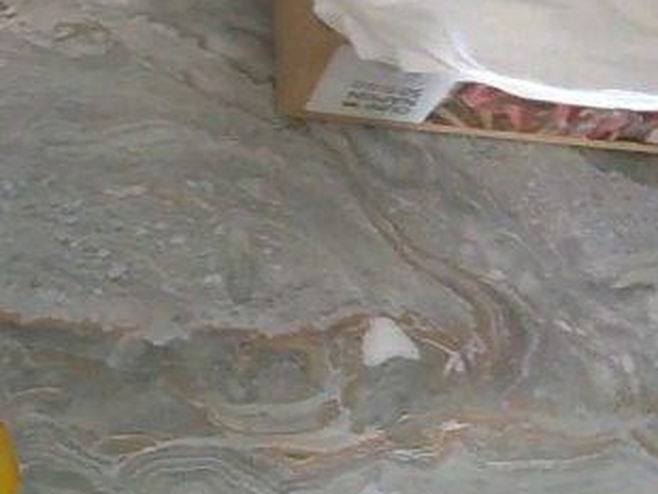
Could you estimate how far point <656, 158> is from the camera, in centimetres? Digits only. 38.7
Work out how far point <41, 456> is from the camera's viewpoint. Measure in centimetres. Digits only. 26.0
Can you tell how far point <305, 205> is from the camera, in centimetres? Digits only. 31.9
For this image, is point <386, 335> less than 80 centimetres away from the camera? Yes
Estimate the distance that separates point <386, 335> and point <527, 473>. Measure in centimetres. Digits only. 7.1
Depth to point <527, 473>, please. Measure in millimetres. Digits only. 305
